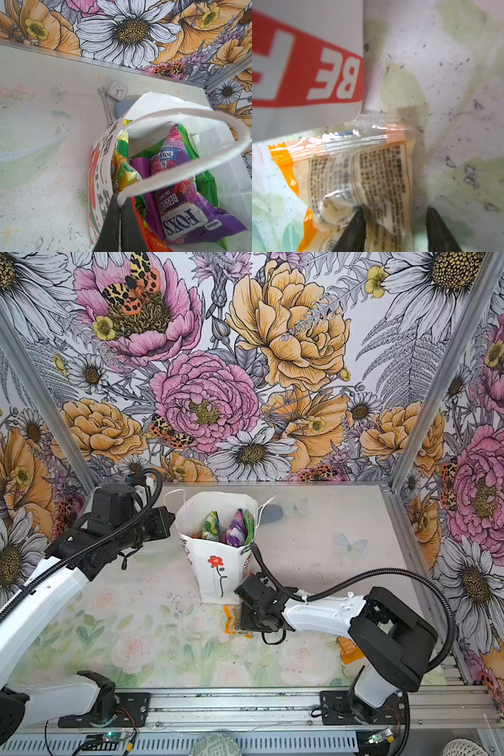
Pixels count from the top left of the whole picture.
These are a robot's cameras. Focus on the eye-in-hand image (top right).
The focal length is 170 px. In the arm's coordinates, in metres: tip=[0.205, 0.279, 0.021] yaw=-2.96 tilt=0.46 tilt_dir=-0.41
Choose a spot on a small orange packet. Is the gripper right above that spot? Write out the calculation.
Small orange packet: pixel (368, 166)
Going straight down, the gripper lands at: (393, 219)
Offset right in the picture ~ -0.012 m
Offset up in the picture ~ 0.030 m
Picture right, in the arm's axes = (cos(yaw), sin(yaw)) = (cos(-2.96), sin(-2.96)) = (-0.984, -0.181)
Picture up, in the arm's axes = (-sin(yaw), cos(yaw)) = (0.181, -0.984)
Move = offset right * picture right + offset up * picture up = -0.012 * (-0.984, -0.181) + 0.030 * (0.181, -0.984) = (0.017, -0.027) m
Goal = tip + move = (0.205, 0.279) + (0.017, -0.027) = (0.222, 0.252) m
Distance to move = sqrt(0.017**2 + (-0.027)**2) = 0.032 m
Lined up (within 0.02 m)? 0.032 >= 0.02, so no
